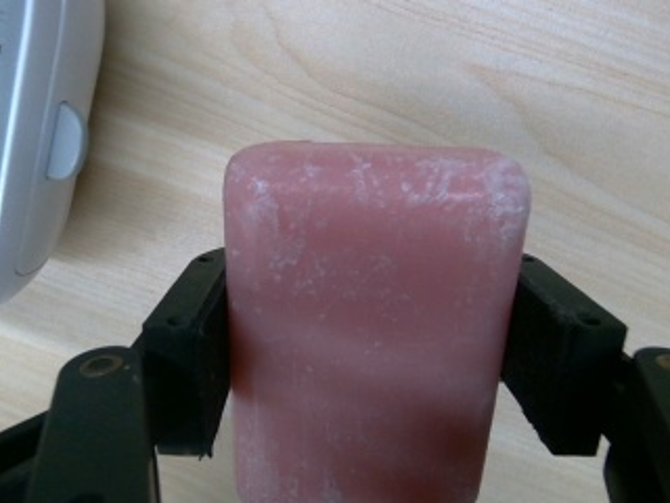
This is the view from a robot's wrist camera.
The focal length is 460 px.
1. Say the depth of the pink soap bar near x=371, y=323.
Roughly 67 mm.
2. Has the surface at x=128, y=273 got more than 400 mm of space between it and the camera? Yes or no?
No.
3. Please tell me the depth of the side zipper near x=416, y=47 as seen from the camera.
I'd need a view that shows the side zipper, and this one doesn't.
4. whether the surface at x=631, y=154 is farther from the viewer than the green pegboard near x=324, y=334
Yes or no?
I can't find the green pegboard in this picture.
5. Find a wooden counter. Give the pixel, then the depth in millimetres.
x=633, y=116, 149 mm
6. What's the camera's distance to the surface at x=597, y=292?
Roughly 161 mm.
